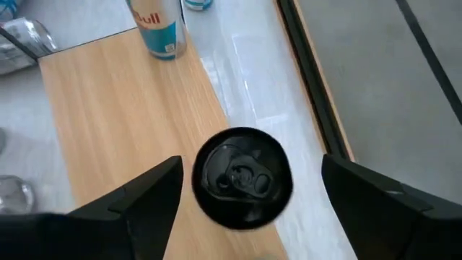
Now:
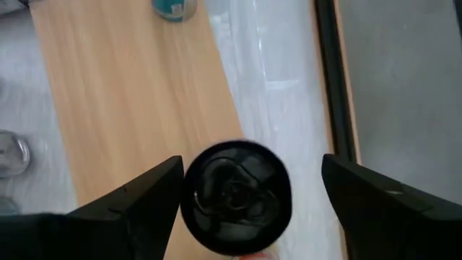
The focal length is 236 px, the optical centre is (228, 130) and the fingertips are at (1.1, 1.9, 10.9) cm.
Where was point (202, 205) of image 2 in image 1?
[210, 190]
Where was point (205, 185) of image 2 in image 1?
[211, 171]
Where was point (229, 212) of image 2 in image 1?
[236, 193]
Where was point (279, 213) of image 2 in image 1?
[281, 188]
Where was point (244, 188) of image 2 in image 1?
[248, 169]
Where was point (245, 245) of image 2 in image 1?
[253, 224]
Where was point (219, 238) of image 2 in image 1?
[229, 219]
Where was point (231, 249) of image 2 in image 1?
[242, 226]
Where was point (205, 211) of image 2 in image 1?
[213, 195]
